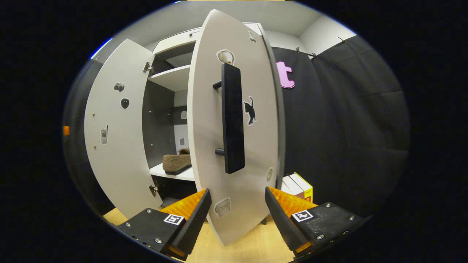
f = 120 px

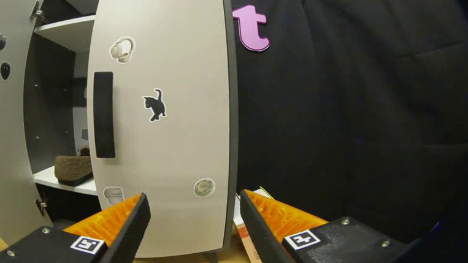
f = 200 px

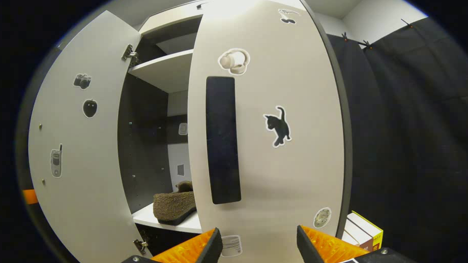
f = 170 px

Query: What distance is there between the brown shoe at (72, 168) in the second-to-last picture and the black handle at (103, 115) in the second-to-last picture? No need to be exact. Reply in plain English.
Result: roughly 8 inches
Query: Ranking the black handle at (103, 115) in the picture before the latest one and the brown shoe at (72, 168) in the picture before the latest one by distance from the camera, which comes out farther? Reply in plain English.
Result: My answer is the brown shoe.
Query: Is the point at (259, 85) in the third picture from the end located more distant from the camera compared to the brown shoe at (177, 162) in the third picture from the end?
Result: No.
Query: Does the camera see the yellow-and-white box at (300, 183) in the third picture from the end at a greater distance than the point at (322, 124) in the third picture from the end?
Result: No.
